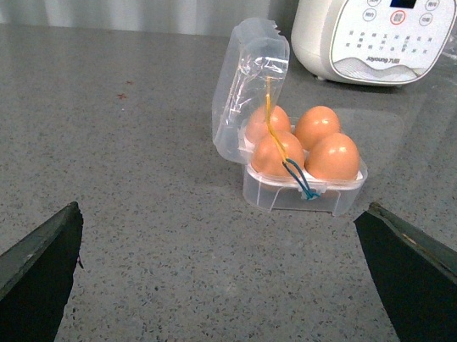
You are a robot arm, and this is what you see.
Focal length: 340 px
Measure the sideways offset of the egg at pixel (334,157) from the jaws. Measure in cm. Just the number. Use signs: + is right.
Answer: 10.1
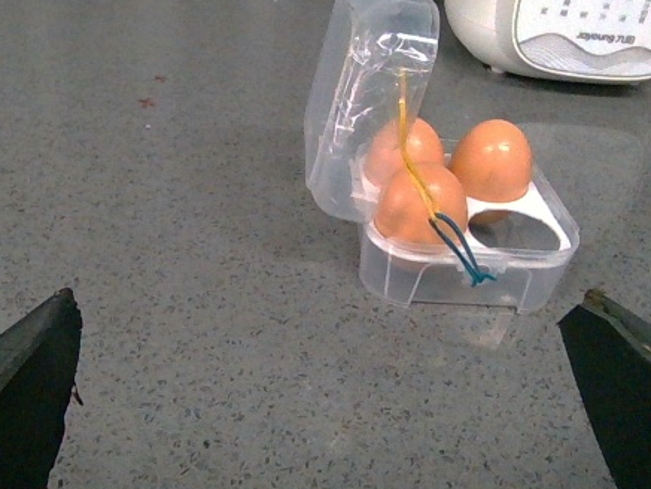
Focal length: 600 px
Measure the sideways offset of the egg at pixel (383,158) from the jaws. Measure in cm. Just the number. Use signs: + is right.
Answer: 3.8
